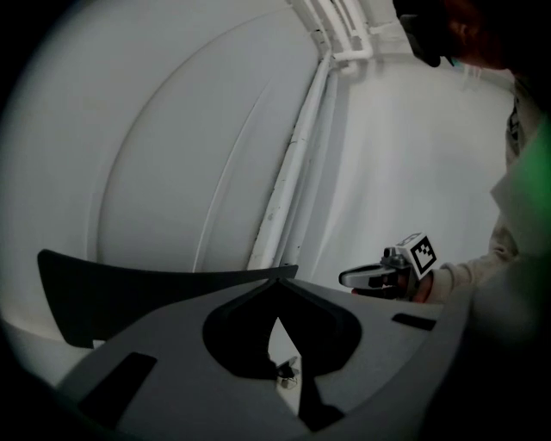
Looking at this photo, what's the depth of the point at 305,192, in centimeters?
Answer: 69.2 cm
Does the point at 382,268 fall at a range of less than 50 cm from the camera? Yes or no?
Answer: yes
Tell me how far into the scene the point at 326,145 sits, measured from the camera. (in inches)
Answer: 29.3 in
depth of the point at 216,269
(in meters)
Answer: 0.433 m
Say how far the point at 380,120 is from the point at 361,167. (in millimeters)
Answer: 548 mm
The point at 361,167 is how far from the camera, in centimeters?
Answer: 82.7 cm
